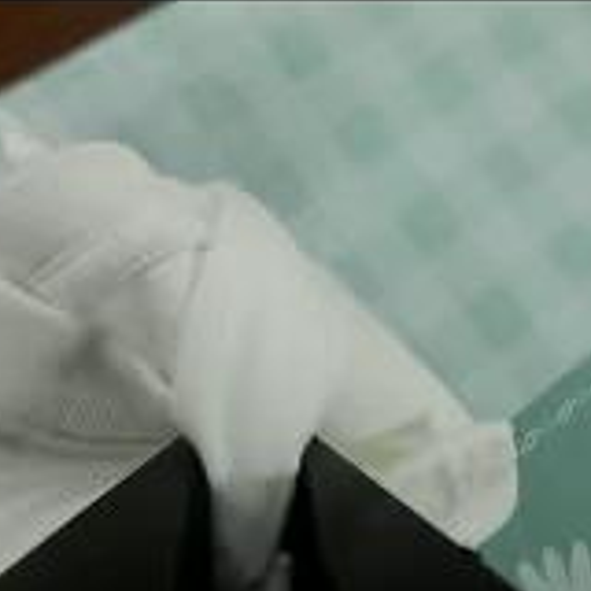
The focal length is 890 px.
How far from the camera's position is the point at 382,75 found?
2.168ft

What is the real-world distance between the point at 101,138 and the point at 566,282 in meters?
0.34

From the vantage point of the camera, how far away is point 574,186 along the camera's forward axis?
2.161 ft

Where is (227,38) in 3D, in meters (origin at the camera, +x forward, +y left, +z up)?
(0.647, 0.050, 0.186)

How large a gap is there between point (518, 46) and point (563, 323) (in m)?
0.22

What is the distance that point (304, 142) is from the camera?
2.066ft

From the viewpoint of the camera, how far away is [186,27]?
644 mm

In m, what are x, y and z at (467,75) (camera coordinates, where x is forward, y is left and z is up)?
(0.675, -0.129, 0.165)

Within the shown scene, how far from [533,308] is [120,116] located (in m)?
0.32

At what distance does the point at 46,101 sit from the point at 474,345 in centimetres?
33.4

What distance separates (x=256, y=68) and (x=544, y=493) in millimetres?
356

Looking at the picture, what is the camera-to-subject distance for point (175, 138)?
61.0 cm

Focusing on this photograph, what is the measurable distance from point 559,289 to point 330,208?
0.17 meters

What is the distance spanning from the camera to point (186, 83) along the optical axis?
62.8cm

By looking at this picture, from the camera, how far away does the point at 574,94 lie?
68.8 cm

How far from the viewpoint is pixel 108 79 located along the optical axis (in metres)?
0.62

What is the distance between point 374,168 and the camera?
63.3 cm

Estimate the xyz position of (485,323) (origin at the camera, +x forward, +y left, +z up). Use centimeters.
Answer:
(61.1, -13.0, -1.9)
